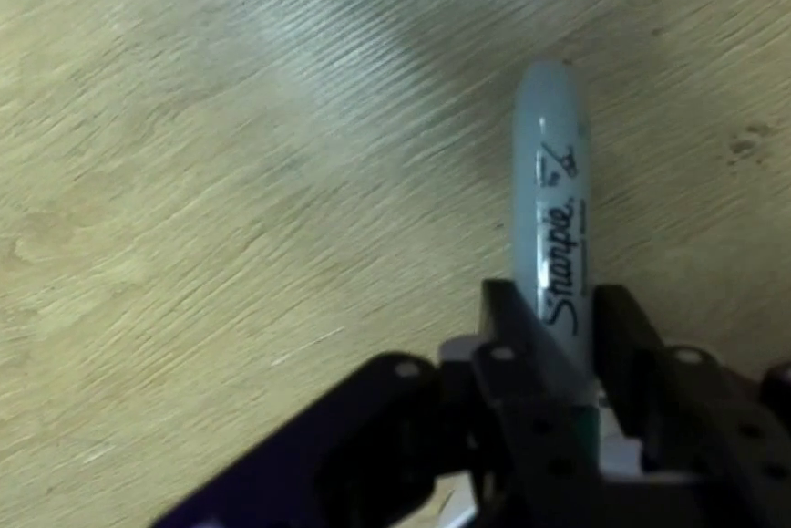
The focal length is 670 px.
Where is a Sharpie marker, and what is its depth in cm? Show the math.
Location: (552, 173)
Endpoints: (514, 257), (589, 254)
Apparent span = √((589 - 514)² + (257 - 254)²) = 75 px
Real span ≈ 1.8 cm
Depth = focal length · real span / apparent span = 670 · 1.8 / 75 = 16.1 cm
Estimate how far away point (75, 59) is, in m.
0.326
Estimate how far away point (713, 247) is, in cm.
30.2
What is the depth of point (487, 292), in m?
0.160
